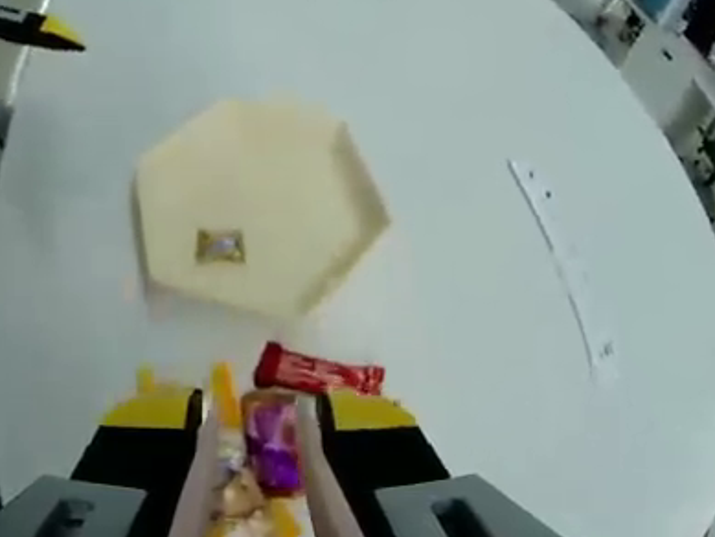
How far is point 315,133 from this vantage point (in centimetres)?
36.4

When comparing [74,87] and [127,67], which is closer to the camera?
[74,87]

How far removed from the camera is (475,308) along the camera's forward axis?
35.8 centimetres

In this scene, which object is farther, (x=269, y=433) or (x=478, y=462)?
(x=478, y=462)

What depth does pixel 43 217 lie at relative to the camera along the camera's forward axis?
272 mm

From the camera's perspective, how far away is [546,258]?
40.7cm

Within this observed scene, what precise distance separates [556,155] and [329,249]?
37.2 cm

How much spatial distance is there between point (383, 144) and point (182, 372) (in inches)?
11.76

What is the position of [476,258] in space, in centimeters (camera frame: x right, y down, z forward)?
(12.1, -0.8, 38.0)

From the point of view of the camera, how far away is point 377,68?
45.7cm

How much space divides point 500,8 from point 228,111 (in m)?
0.679

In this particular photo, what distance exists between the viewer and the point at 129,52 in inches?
14.66

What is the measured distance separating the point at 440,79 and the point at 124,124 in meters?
0.405

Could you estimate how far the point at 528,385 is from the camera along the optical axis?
0.344 metres

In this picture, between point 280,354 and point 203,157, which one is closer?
point 280,354

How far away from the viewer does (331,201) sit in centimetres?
35.1

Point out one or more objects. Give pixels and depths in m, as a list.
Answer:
- red bar-shaped packet [320, 372]: 0.287 m
- cream hexagonal tray [260, 205]: 0.332 m
- purple packet [272, 444]: 0.251 m

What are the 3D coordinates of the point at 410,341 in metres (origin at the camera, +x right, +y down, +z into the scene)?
(0.047, 0.062, 0.329)
